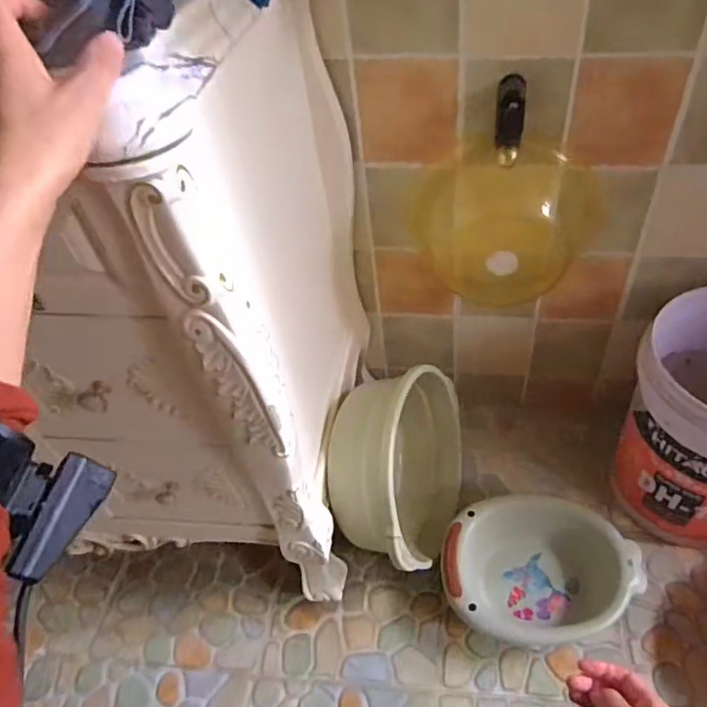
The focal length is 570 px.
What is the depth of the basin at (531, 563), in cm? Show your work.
Edge pixels: (441, 572), (645, 572)
True size ≈ 34.5 cm
Apparent size = 645 - 441 = 204 px
Distance = focal length * true size / apparent size = 570 * 34.5 / 204 = 96.4 cm
